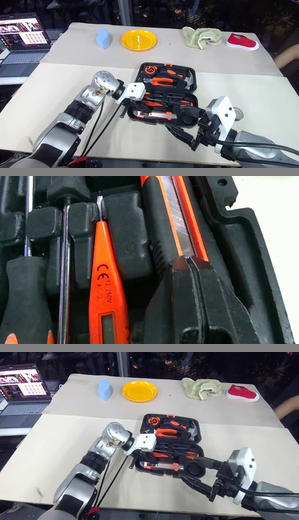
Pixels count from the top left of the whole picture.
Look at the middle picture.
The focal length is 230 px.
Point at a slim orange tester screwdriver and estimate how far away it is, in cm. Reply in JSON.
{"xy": [104, 303], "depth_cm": 10.4}
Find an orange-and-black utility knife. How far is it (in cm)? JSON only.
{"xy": [168, 200], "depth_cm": 12.4}
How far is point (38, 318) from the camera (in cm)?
10.1
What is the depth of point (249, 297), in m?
0.103
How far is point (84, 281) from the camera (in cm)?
11.1
